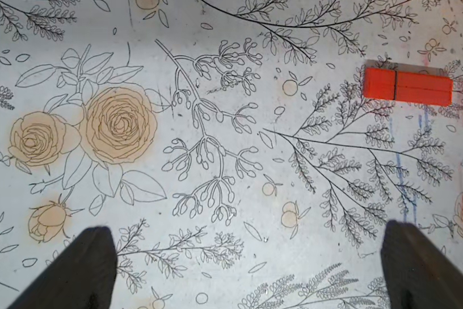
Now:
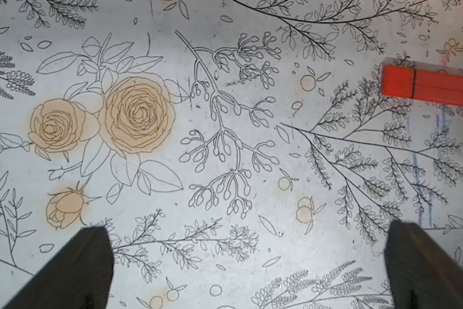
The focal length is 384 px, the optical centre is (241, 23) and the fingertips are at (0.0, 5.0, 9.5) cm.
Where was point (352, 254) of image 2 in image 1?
[338, 256]
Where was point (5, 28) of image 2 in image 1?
out of view
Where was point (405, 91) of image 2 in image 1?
[387, 92]
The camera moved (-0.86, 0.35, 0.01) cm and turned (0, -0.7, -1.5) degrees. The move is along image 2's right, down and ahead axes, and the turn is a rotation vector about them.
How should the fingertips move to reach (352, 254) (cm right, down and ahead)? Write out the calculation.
Match in image 1: (338, 256)
Lens distortion: small
With the camera's turn undone = (338, 256) rotated by (0, 0.7, 1.5) degrees = (337, 259)
Parallax in x = 337 − 352 = -15 px
Pixels from centre = 337 − 241 = 96 px
Depth = (focal length × move right − pixels from centre × move ahead) ÷ parallax = (384 × (-0.86) − 96 × 0.01) ÷ (-15) = (-330.24 − 0.96) ÷ (-15) = -331.2 ÷ (-15) = 22.1 cm
Right of the camera ≈ 6.4 cm
Down from the camera ≈ 12.4 cm
From the fingertips = (right, down, depth) − fingertips = (6.4, 12.4, 22.1) − (0.0, 5.0, 9.5) = (6.4, 7.4, 12.6) cm
Would the fingertips close on that exact spot? no
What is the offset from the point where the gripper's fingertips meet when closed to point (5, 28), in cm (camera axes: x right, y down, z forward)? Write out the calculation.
Match in image 1: out of view, so can't triangulate
Depth by eye ≈ 19.8 cm
Right of the camera = (x − centre x) × depth ÷ focal length = (5 − 241) × 19.8 ÷ 384 = -12.2 cm
Down from the camera = (y − centre y) × depth ÷ focal length = (28 − 23) × 19.8 ÷ 384 = 0.3 cm
From the fingertips = (right, down, depth) − fingertips = (-12.2, 0.3, 19.8) − (0.0, 5.0, 9.5) = (-12.2, -4.7, 10.3) cm
Would the fingertips close on that exact spot? no
